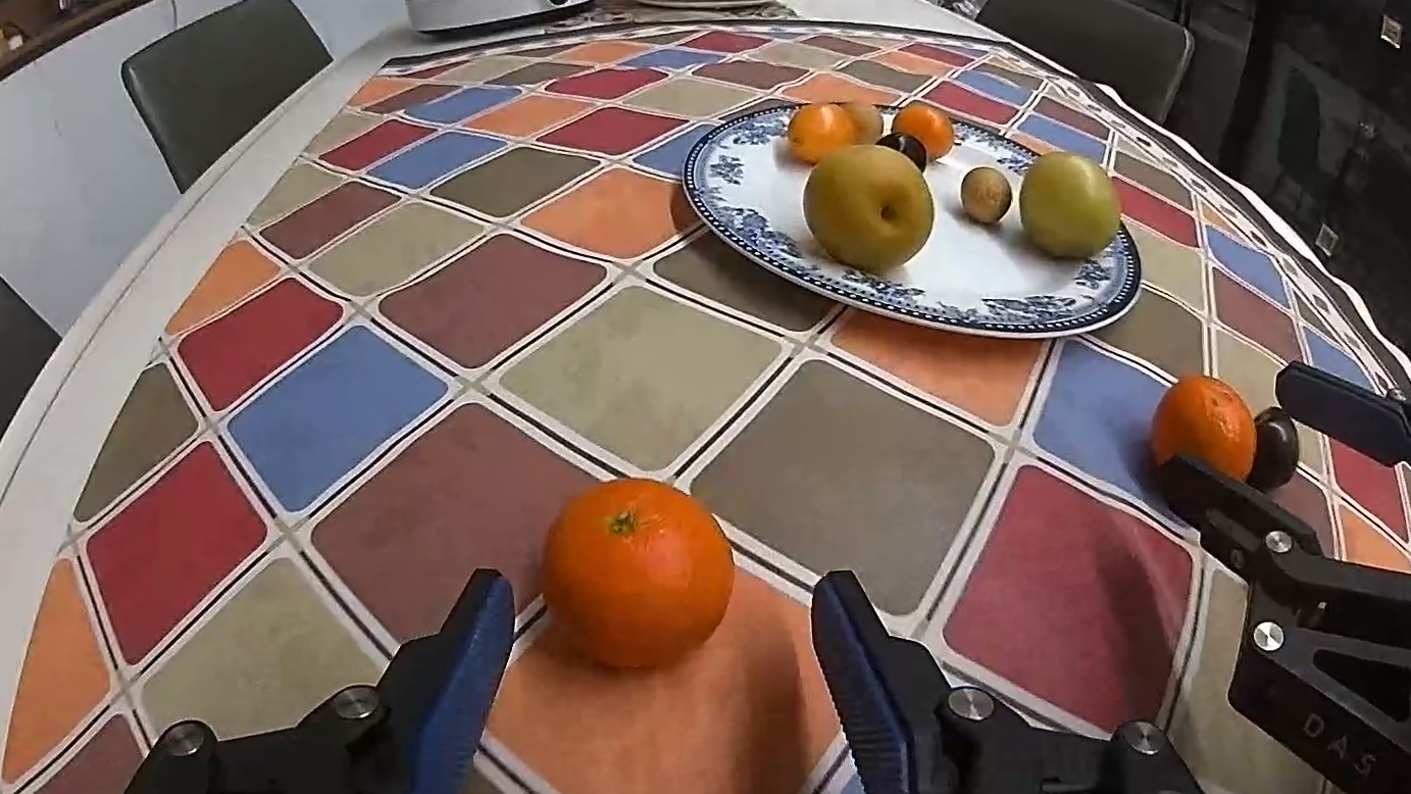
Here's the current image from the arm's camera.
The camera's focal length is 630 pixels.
Prompt: In this image, is the large orange at (638,560) narrower than 2 cm?
Response: No

Prompt: Please report the distance between the lens and the large orange at (638,560). In cm, please.
Response: Approximately 11.6 cm

Prompt: Camera distance of the round blue-and-white patterned plate in cm?
Response: Approximately 21.9 cm

